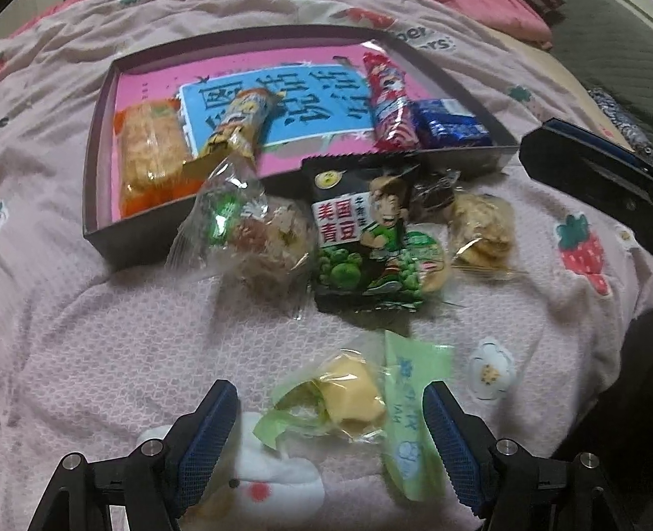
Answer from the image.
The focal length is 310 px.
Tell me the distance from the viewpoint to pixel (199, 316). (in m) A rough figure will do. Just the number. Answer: 0.13
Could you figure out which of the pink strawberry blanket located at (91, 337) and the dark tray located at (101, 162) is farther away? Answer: dark tray
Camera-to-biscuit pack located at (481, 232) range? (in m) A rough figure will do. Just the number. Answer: 0.16
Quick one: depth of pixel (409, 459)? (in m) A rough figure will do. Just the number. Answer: 0.11
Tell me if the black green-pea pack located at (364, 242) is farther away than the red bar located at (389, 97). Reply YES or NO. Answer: NO
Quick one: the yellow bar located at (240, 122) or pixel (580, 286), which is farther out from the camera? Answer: pixel (580, 286)
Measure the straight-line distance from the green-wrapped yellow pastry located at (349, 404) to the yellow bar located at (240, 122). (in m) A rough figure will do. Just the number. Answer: 0.14
